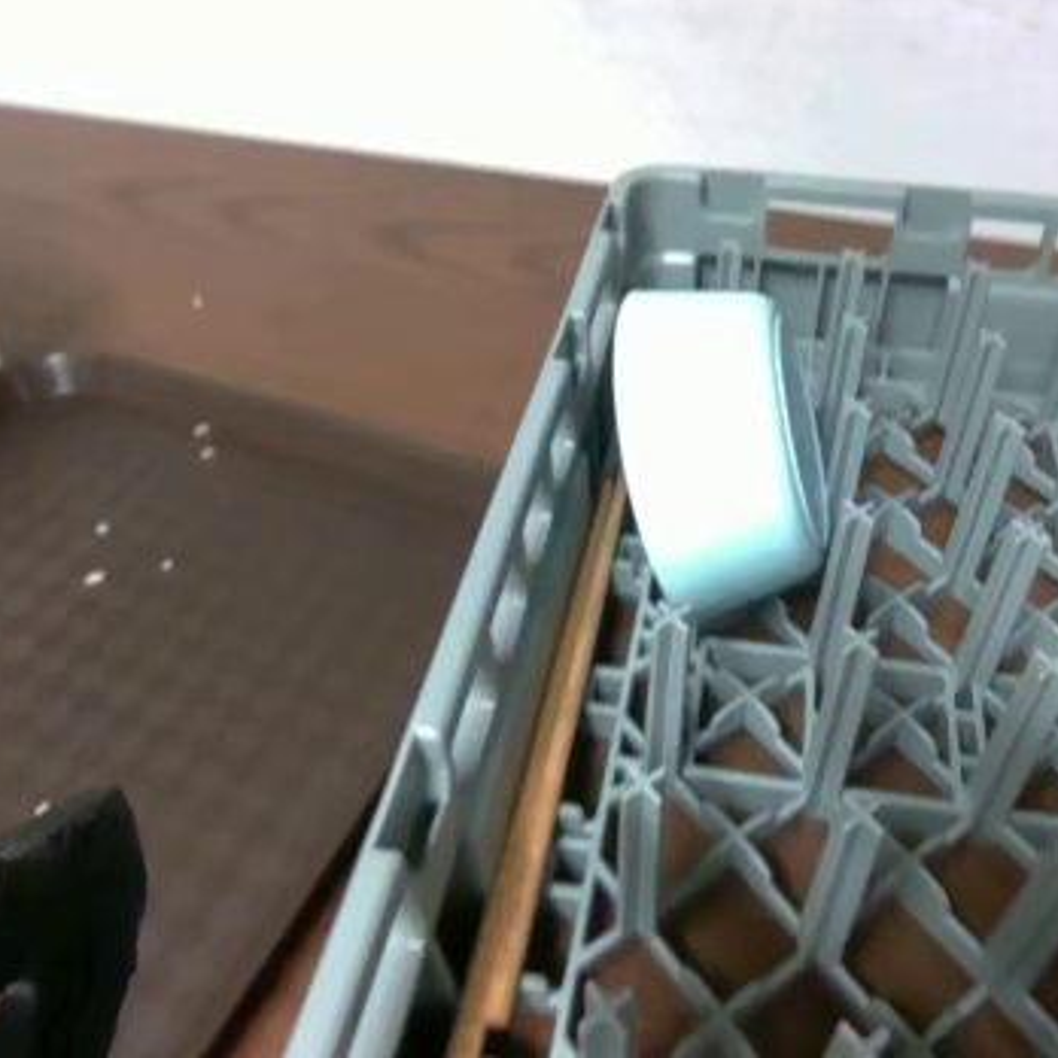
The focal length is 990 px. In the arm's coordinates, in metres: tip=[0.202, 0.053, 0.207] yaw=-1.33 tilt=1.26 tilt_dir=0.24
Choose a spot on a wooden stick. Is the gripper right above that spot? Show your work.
Wooden stick: at (500, 934)
Where the gripper would land: below the image
Offset right in the image ≈ -0.042 m
Offset up in the image ≈ 0.078 m
Image right, in the arm's axes = (cos(yaw), sin(yaw)) = (cos(-1.33), sin(-1.33)) = (0.238, -0.971)
Image up, in the arm's axes = (-sin(yaw), cos(yaw)) = (0.971, 0.238)
Move = offset right × image right + offset up × image up = -0.042 × (0.238, -0.971) + 0.078 × (0.971, 0.238) = (0.066, 0.059) m
Goal = tip + move = (0.202, 0.053) + (0.066, 0.059) = (0.268, 0.112) m
Distance to move = √(0.066² + 0.059²) = 0.089 m
Lined up (within 0.02 m)? 0.089 ≥ 0.02, so no
